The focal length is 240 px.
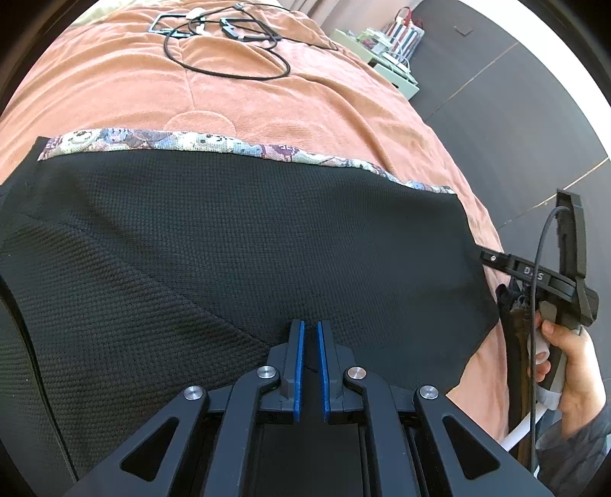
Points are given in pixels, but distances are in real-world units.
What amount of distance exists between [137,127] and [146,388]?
0.16 m

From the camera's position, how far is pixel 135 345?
7.0cm

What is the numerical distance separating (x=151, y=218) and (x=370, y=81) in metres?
0.44

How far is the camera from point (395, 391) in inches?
2.67

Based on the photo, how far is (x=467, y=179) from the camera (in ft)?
3.02

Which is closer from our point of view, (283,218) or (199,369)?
(199,369)

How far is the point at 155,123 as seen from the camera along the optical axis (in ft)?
0.39

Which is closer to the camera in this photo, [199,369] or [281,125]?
[199,369]

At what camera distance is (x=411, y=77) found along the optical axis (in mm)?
833

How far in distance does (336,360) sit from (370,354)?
0.05 metres

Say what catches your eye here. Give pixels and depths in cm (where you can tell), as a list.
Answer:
- dark floor (515, 95)
- orange blanket (286, 99): 18.6 cm
- patterned band (191, 139)
- black knit garment (229, 229): 11.0 cm

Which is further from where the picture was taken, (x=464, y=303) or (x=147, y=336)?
(x=464, y=303)

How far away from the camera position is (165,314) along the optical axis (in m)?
0.08

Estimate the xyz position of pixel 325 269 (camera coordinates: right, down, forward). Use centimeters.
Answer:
(1.0, 0.3, 12.5)

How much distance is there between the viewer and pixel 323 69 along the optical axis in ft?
0.83

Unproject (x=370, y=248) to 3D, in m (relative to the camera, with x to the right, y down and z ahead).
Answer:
(0.041, -0.010, 0.145)

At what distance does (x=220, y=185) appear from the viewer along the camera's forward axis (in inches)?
4.61

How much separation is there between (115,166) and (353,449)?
0.635 feet
